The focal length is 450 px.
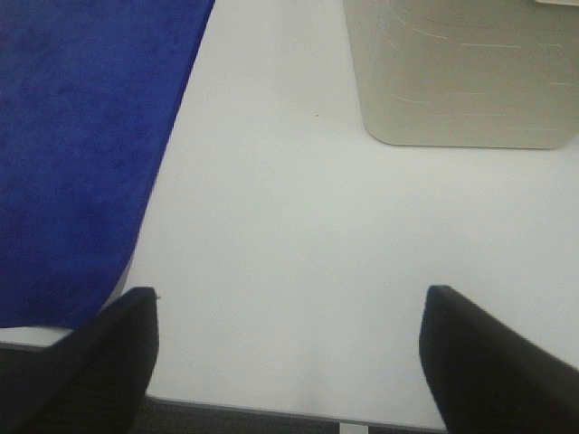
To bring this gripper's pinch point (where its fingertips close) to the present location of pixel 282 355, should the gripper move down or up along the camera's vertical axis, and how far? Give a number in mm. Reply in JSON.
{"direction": "down", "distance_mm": 80}

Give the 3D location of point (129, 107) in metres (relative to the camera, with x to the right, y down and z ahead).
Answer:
(-0.153, -0.090, 0.436)

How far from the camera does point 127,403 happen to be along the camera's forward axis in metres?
0.10

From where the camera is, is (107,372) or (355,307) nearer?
(107,372)

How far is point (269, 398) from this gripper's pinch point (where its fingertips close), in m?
0.22

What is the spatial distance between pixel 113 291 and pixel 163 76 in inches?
8.89

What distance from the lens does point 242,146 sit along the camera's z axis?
42.3cm

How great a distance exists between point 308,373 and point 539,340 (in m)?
0.18

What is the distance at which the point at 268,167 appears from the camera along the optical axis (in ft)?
1.35

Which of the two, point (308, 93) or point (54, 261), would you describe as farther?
point (308, 93)

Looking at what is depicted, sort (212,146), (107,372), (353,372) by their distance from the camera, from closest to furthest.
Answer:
(107,372) → (353,372) → (212,146)

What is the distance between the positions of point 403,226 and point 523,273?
102 mm

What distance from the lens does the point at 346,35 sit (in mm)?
510

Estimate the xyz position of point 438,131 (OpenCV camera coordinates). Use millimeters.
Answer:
(136, -64, 417)

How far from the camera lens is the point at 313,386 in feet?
1.05

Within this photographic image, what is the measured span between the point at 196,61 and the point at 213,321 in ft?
0.90

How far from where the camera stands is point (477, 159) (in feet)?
1.42

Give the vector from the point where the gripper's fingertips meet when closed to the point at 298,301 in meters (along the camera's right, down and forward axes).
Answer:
(0.006, 0.046, 0.229)

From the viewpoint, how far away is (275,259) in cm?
36.6

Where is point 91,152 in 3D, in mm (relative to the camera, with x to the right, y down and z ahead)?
(-176, -44, 406)

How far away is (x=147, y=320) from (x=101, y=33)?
456 mm

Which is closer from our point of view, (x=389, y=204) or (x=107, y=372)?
(x=107, y=372)

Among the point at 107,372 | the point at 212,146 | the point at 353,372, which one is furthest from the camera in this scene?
the point at 212,146

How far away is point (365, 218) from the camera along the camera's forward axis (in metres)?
0.39

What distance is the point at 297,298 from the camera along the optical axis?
351 millimetres

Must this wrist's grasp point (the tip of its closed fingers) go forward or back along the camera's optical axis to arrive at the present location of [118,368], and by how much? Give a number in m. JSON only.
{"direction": "back", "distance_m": 0.026}

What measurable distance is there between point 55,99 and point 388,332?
1.204 feet
